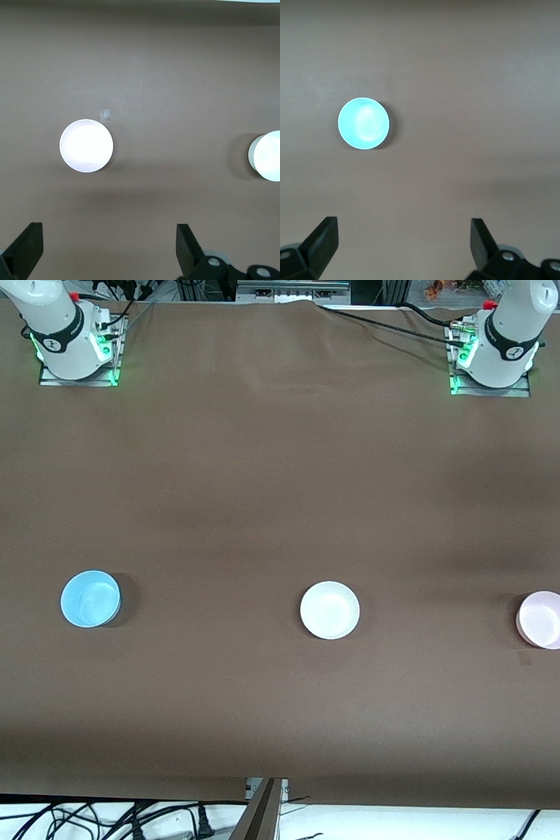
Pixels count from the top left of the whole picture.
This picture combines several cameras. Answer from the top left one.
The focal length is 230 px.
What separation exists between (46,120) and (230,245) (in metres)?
0.56

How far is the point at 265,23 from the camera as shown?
0.56 m

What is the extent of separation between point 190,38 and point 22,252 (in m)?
0.56

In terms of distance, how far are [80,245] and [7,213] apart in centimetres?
19.7

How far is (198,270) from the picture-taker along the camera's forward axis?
100 millimetres

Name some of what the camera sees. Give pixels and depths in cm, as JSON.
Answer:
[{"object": "white bowl", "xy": [279, 155], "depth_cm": 57.7}, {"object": "pink bowl", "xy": [86, 146], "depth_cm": 54.1}]

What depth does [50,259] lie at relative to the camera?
54.6 centimetres

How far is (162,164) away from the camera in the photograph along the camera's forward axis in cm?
56.0

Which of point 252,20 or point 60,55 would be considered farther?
point 252,20

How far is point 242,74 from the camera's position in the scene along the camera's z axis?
565 millimetres

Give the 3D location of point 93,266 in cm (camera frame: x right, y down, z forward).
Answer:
(-11.7, 32.1, 55.7)

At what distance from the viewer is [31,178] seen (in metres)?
0.53

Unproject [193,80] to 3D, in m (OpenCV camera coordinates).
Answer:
(0.129, -0.143, 0.556)

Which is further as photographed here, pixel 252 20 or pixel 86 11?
pixel 252 20

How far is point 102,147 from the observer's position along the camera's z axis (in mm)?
543

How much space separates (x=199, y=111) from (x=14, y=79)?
1.479 ft

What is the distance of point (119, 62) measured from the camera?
0.54m
